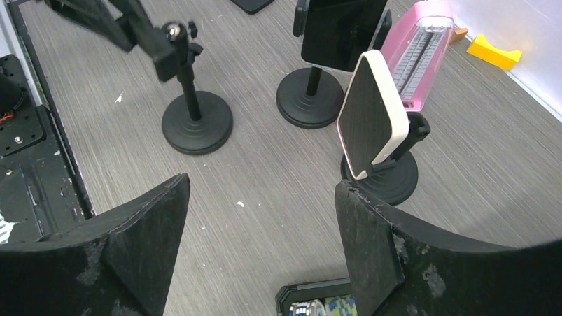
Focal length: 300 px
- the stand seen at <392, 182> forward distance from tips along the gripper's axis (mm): 159
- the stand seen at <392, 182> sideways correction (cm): 18 right
